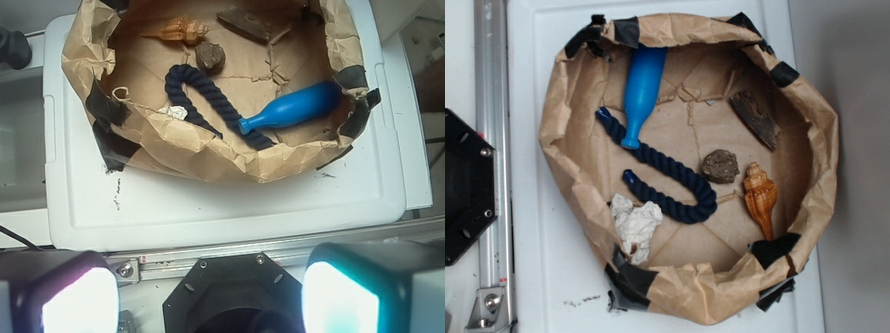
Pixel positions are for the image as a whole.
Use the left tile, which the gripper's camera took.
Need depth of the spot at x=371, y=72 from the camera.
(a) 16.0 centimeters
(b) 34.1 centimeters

b

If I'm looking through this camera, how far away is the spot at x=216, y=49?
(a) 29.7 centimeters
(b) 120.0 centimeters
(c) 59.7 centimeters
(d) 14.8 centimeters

a

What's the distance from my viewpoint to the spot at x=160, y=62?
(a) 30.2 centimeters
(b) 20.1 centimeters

a

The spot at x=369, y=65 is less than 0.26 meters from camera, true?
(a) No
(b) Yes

a

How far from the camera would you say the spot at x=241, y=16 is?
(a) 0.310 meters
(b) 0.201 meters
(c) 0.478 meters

a

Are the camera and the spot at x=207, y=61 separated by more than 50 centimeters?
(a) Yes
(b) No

b

